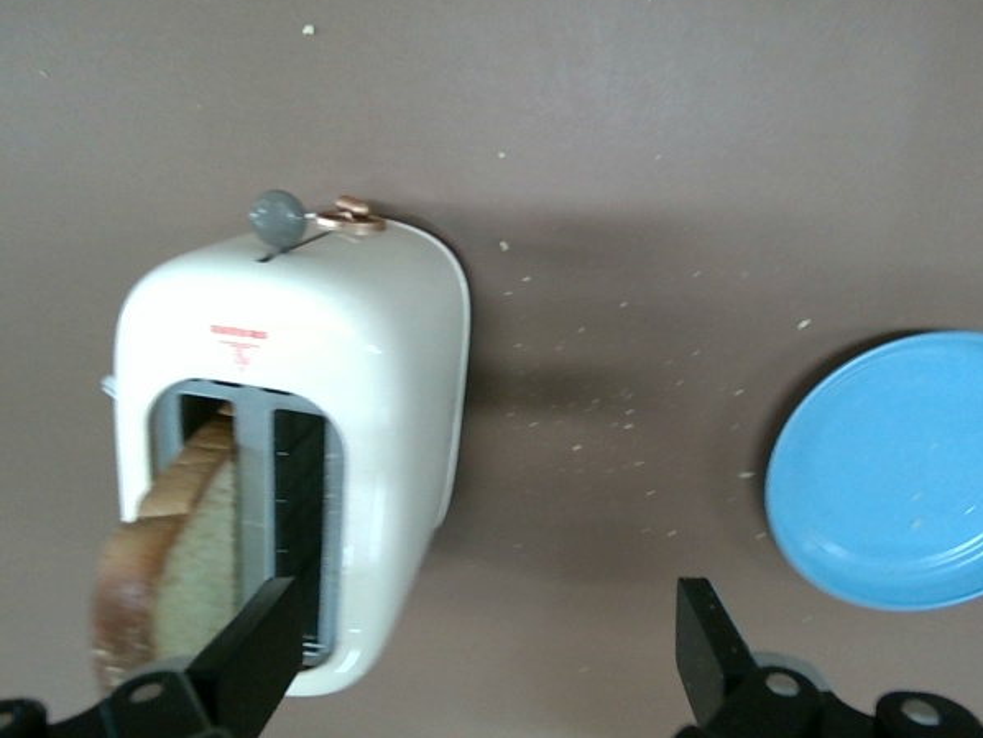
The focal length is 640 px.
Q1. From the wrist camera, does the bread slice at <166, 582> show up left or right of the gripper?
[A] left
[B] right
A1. A

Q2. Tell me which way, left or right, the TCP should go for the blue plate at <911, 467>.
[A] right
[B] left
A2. A

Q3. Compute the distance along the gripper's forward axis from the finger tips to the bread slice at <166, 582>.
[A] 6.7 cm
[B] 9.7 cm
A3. A

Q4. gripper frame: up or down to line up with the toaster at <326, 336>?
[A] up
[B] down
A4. A

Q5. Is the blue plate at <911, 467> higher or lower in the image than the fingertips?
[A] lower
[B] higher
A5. B

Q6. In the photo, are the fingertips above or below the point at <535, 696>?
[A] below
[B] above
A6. B

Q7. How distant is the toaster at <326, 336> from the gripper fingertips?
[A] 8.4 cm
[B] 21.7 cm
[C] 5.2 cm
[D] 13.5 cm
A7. D

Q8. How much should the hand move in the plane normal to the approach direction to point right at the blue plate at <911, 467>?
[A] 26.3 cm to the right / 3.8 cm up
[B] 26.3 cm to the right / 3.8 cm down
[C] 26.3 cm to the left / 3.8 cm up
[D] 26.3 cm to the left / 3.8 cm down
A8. B

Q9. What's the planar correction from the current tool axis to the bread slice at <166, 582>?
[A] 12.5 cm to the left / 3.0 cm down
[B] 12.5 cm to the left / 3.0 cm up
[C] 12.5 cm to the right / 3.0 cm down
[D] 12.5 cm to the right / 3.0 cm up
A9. A

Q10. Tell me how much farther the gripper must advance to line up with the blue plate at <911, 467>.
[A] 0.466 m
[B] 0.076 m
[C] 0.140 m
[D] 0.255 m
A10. D

